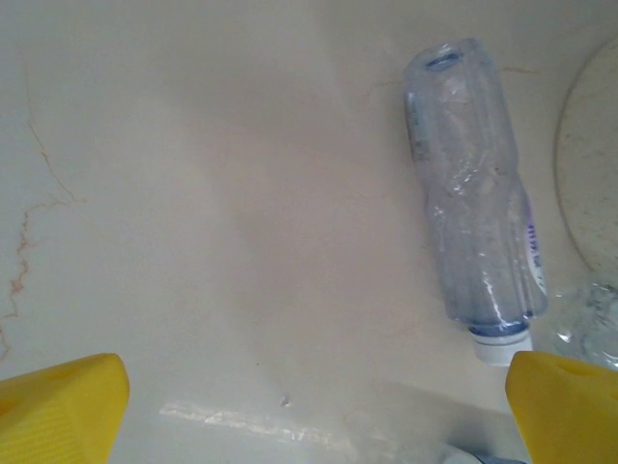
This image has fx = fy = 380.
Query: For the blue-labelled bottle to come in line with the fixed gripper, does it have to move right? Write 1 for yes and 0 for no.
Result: 0
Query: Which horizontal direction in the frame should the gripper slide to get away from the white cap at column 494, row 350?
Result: left
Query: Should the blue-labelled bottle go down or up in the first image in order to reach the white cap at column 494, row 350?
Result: down
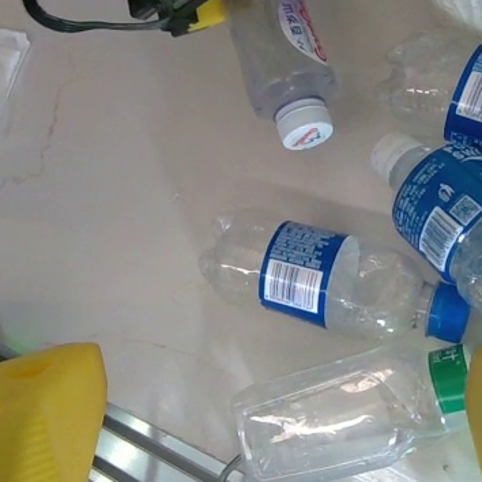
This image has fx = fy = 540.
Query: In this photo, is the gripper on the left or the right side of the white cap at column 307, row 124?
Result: left
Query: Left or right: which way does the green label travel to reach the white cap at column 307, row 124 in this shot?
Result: left
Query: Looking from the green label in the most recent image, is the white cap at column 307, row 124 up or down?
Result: up
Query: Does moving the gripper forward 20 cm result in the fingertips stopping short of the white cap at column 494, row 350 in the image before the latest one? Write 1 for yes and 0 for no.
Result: 0
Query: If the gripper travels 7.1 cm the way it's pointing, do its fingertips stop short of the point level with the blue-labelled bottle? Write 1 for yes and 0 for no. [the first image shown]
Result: 1
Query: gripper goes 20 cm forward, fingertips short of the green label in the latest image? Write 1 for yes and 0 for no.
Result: 0
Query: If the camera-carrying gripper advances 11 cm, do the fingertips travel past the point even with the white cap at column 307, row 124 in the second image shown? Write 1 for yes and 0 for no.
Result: 0
